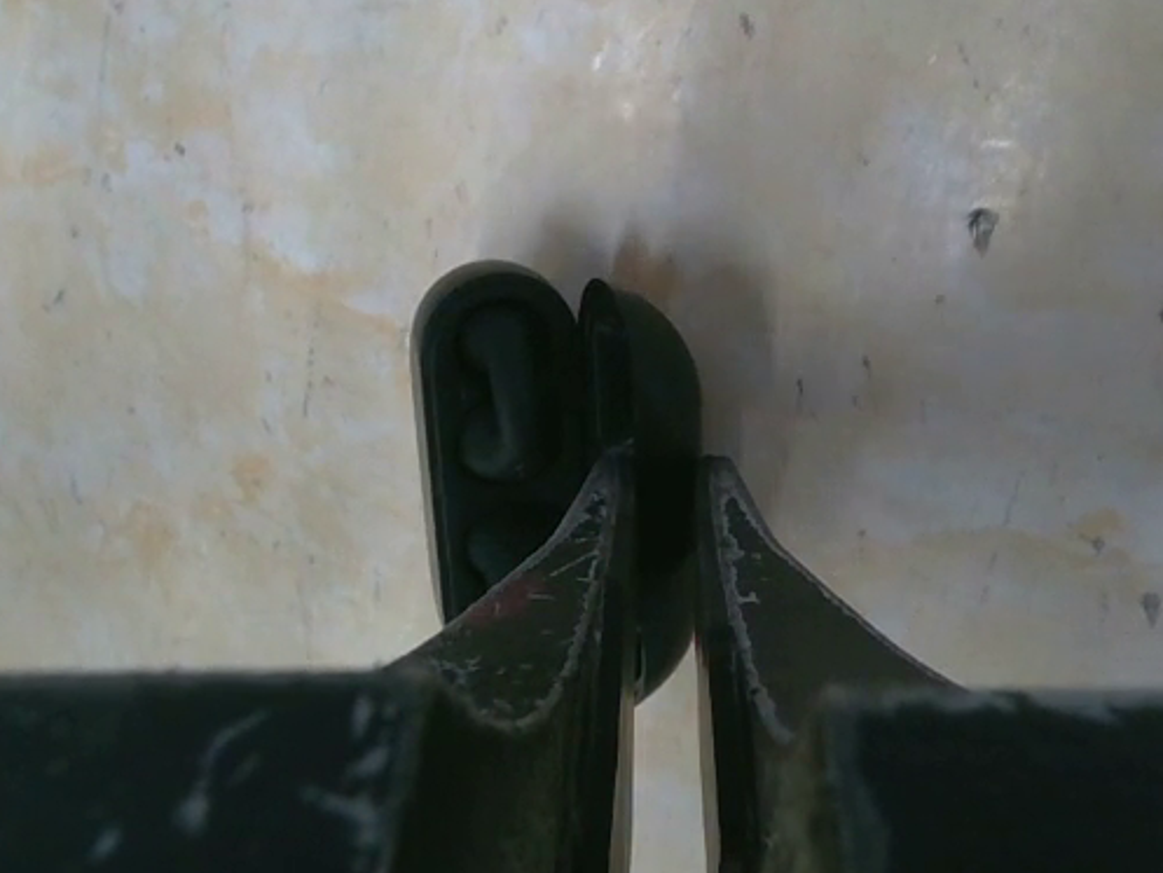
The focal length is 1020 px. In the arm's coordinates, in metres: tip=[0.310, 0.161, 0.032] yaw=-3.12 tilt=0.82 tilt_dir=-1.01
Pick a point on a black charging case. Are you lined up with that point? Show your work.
Black charging case: pixel (501, 438)
Spot straight below the gripper: (726, 448)
Offset right in the image ≈ -0.020 m
Offset up in the image ≈ 0.006 m
Image right, in the arm's axes = (cos(yaw), sin(yaw)) = (cos(-3.12), sin(-3.12)) = (-1.000, -0.022)
Image up, in the arm's axes = (-sin(yaw), cos(yaw)) = (0.022, -1.000)
Move = offset right × image right + offset up × image up = -0.020 × (-1.000, -0.022) + 0.006 × (0.022, -1.000) = (0.020, -0.006) m
Goal = tip + move = (0.310, 0.161) + (0.020, -0.006) = (0.330, 0.155) m
Distance to move = √(0.020² + (-0.006)²) = 0.021 m
Lined up (within 0.02 m)? 0.021 ≥ 0.02, so no
